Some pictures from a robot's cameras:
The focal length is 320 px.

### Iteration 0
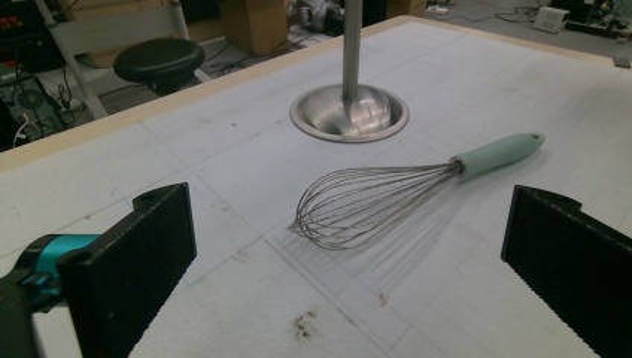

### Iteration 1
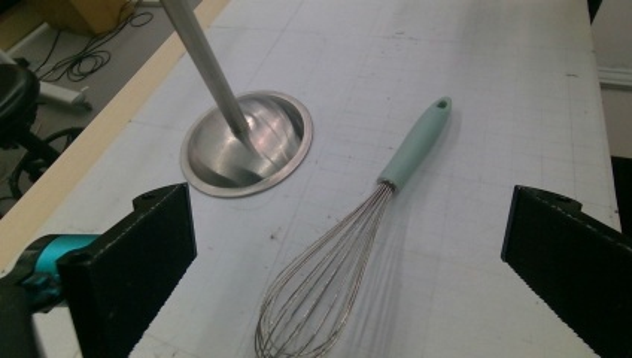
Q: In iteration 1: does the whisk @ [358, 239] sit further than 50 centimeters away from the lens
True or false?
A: False
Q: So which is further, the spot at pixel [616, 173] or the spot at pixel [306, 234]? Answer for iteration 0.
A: The spot at pixel [616, 173] is more distant.
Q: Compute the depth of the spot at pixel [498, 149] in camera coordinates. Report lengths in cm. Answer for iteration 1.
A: 29.6 centimeters or so.
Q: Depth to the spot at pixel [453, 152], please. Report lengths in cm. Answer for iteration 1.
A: 30.3 centimeters from the camera.
